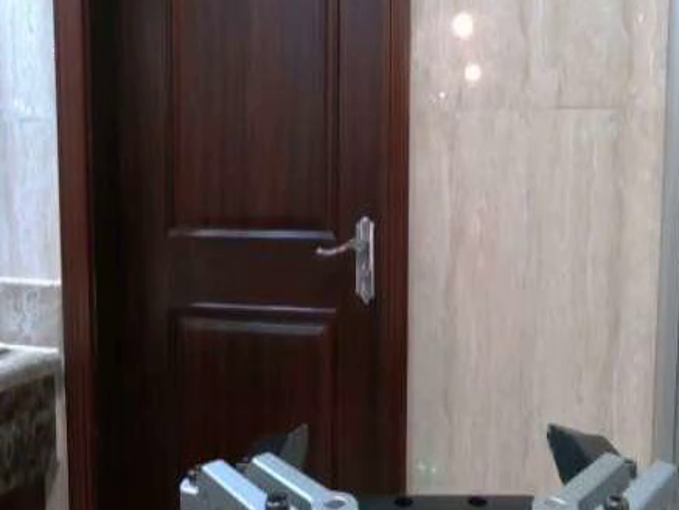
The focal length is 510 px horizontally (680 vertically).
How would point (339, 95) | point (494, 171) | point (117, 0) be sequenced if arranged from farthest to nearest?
point (117, 0), point (339, 95), point (494, 171)

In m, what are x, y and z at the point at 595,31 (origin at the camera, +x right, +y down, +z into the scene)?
(0.508, -0.333, 0.952)

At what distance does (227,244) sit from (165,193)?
7.40 inches

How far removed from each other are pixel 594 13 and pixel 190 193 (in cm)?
96.9

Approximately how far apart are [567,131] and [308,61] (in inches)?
23.60

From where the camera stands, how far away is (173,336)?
133.4cm

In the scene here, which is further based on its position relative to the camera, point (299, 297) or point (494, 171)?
point (299, 297)

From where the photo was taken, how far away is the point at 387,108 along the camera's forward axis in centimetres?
105.2

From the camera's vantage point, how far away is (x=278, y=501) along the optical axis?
5.41 inches

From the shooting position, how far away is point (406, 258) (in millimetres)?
1054

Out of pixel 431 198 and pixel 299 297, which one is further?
pixel 299 297

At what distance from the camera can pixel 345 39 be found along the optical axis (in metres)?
1.183

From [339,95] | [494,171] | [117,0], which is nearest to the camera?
[494,171]

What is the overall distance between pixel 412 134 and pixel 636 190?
45.9cm

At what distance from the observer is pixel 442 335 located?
1.058 metres

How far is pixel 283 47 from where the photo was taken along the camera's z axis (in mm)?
1227

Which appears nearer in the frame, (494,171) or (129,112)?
(494,171)

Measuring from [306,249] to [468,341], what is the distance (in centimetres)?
42.2

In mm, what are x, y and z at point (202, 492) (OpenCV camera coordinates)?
(-39, 52, 152)

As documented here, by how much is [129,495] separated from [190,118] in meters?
0.748

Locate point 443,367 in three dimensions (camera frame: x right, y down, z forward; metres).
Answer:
(0.224, 0.180, 1.060)

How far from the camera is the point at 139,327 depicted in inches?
53.33

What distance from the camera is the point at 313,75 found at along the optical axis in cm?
121.0
